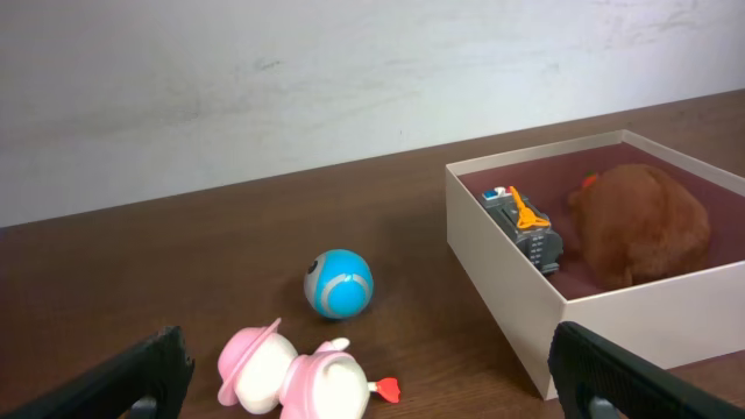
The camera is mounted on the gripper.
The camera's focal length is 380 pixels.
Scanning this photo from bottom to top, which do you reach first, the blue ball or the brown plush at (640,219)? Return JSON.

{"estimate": "the blue ball"}

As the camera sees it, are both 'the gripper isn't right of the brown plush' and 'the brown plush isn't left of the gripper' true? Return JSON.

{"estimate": "yes"}

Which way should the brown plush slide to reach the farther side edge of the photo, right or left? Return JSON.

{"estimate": "left"}

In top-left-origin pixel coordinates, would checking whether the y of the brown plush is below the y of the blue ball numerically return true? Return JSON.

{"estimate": "yes"}

